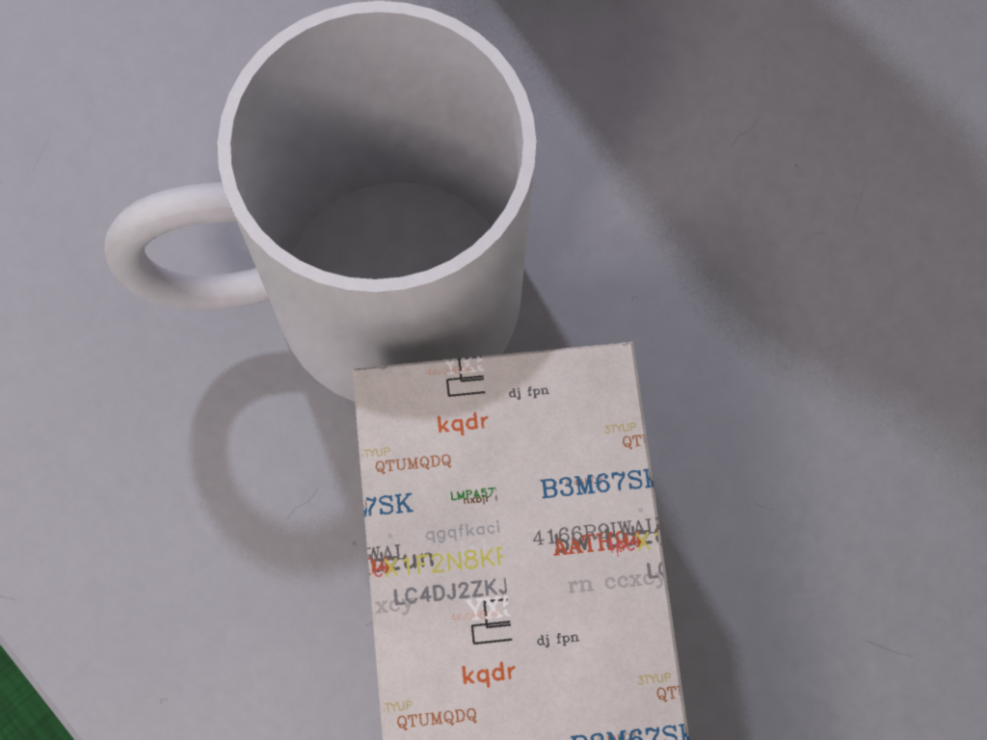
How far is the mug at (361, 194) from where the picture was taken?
about 43.2 cm
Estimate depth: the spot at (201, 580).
about 40.2 cm
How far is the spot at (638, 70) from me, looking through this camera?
about 44.9 cm
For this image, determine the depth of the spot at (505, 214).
about 32.3 cm
